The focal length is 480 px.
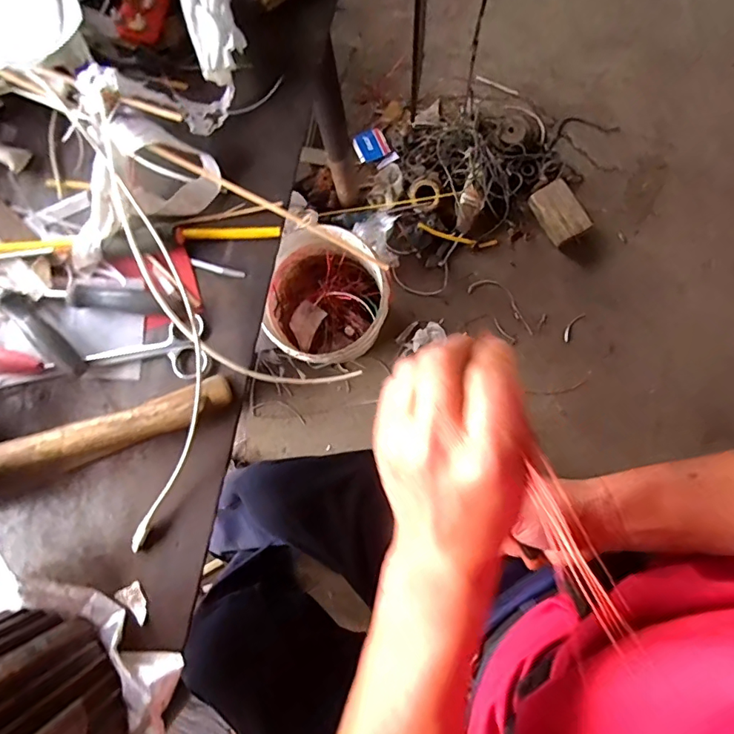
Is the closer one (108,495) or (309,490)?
(108,495)

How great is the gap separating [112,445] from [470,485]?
1.031 ft

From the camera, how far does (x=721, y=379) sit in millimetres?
971

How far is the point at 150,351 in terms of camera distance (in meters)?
0.432

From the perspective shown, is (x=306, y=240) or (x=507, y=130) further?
(x=507, y=130)

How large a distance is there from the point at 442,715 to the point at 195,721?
69.5 cm

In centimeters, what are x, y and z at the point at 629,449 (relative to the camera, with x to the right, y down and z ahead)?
(50.8, 16.0, 93.3)

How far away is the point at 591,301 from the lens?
3.426 ft

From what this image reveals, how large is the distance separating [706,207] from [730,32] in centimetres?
45.1

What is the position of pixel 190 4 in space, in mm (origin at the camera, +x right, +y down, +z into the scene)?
(-160, -328, 437)

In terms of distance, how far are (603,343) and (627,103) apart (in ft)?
1.917

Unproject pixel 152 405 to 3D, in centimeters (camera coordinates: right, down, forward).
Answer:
(-18.1, 3.2, 40.7)

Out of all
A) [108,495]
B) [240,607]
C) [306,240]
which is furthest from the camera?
[306,240]

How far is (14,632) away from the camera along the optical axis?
0.356m

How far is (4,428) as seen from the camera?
0.433m

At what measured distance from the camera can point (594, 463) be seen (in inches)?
36.72

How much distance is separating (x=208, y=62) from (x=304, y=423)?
2.502 ft

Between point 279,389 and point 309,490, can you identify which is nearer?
point 309,490

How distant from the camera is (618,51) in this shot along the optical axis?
3.590ft

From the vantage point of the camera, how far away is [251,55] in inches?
17.68

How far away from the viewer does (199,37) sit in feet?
1.405

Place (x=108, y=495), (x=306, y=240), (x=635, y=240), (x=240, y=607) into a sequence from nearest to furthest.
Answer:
1. (x=108, y=495)
2. (x=240, y=607)
3. (x=306, y=240)
4. (x=635, y=240)

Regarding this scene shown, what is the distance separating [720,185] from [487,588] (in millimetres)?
1247
